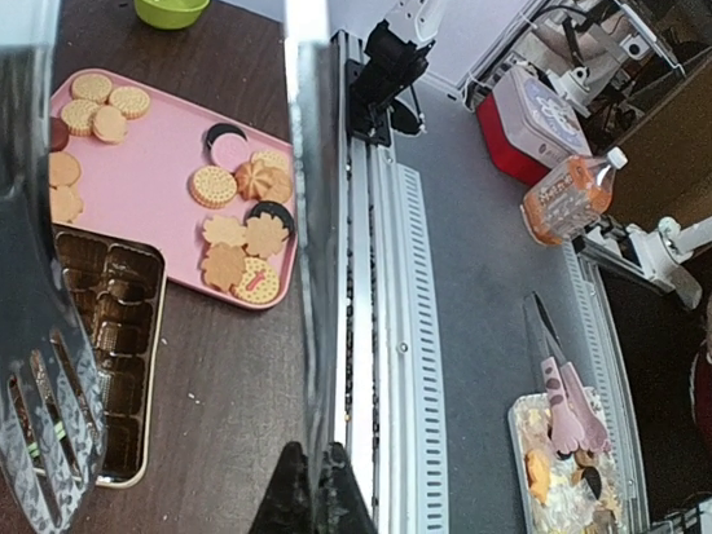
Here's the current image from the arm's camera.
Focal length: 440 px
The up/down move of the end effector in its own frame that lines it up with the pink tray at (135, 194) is 4.0 cm down.
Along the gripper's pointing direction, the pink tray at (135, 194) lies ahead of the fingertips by 31.6 cm.
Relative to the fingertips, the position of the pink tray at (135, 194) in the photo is higher.
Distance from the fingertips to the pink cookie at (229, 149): 40.7 cm.
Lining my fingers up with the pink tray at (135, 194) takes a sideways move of 17.3 cm left.
